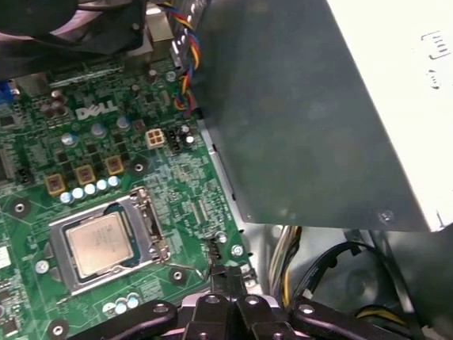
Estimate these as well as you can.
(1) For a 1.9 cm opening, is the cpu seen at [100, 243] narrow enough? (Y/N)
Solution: N
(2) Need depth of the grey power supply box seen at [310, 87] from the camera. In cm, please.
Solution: 11.5 cm
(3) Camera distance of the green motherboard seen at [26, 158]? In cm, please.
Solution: 19.4 cm
